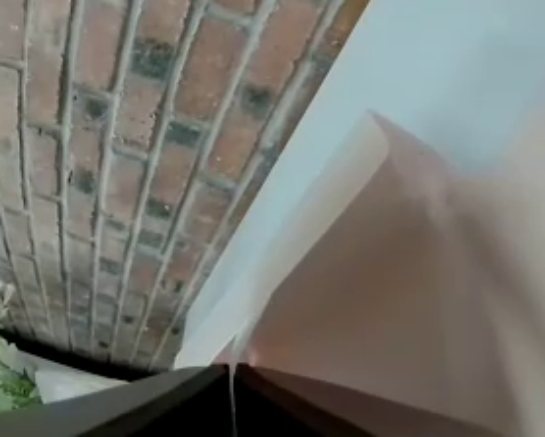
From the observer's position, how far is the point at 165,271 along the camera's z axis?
0.49 m

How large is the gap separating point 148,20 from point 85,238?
1.138 feet

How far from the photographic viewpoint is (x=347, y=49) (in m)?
0.26

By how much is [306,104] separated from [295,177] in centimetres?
8.9

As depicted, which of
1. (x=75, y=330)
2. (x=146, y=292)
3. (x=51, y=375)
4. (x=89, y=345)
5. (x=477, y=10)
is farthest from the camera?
(x=89, y=345)

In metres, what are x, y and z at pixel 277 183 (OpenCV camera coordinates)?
(0.006, -0.039, 0.330)

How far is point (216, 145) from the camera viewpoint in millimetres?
341

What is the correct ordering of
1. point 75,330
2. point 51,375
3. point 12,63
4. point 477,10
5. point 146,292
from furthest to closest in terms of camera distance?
point 75,330 → point 146,292 → point 51,375 → point 12,63 → point 477,10

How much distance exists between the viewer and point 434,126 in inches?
5.41

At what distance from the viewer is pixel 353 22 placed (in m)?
0.26

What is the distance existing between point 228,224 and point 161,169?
0.12 meters

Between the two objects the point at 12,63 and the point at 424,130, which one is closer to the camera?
the point at 424,130

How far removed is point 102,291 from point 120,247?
0.505 ft

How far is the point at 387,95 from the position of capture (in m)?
0.18

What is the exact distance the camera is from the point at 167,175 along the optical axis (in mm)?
362

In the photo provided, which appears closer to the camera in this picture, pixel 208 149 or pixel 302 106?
pixel 302 106

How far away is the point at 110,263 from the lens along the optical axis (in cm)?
46.8

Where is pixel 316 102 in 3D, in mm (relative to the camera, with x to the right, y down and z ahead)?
(46, -117, 292)

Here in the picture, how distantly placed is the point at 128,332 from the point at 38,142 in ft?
1.65

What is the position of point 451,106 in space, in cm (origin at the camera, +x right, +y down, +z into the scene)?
(8.6, -5.3, 12.9)

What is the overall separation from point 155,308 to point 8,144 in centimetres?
40.9

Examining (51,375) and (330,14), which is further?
(51,375)

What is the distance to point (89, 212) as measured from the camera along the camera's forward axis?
15.45 inches
